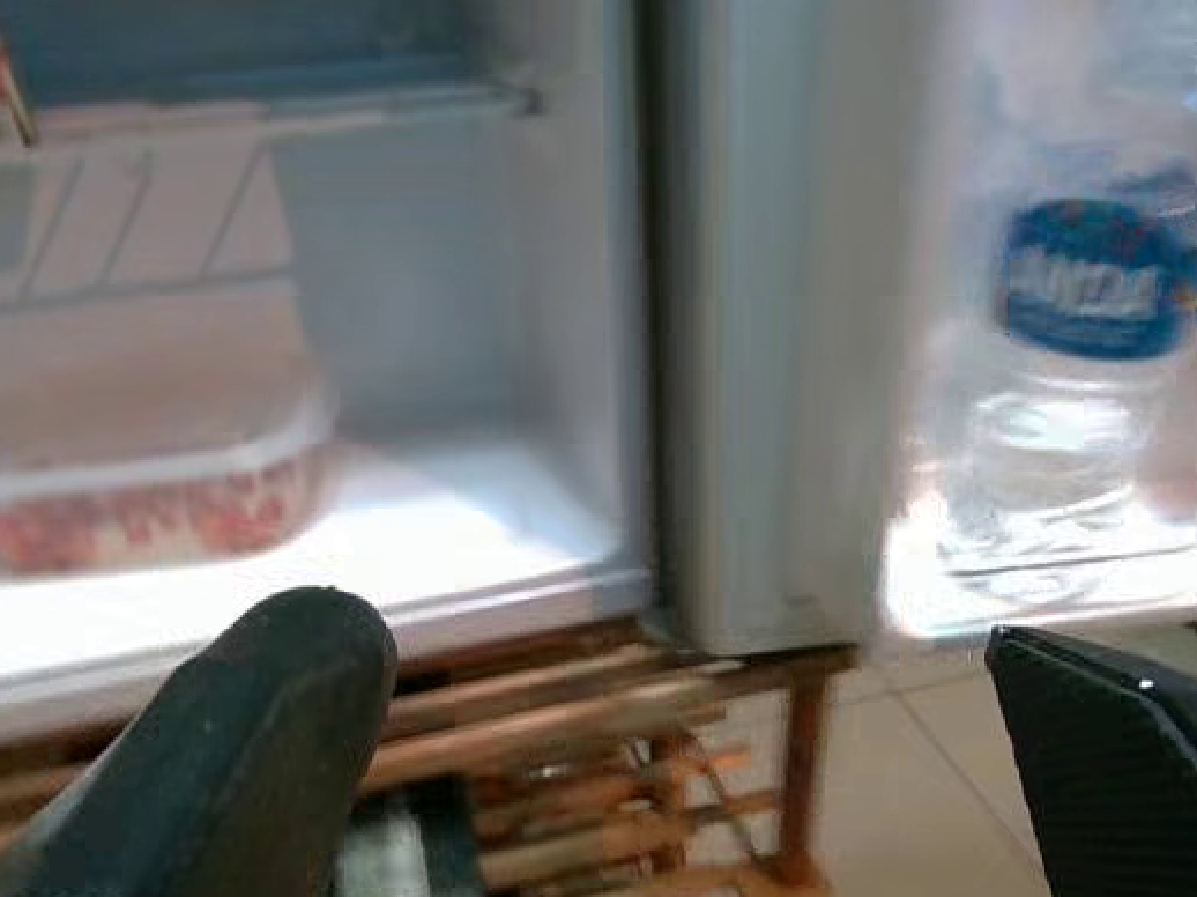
Query: Which sits in front relative to the camera, the blue label located at column 1094, row 276 or the wooden slatted rack located at column 585, row 710?
Result: the blue label
Query: How broad is the blue label located at column 1094, row 276?
Result: 2.2 in
Query: How far from the camera would you say the bottle located at column 1135, row 128 is?
Result: 10.0 in
Query: what is distance between the bottle located at column 1135, row 128 and the wooden slatted rack located at column 585, row 710
Result: 11.2 in
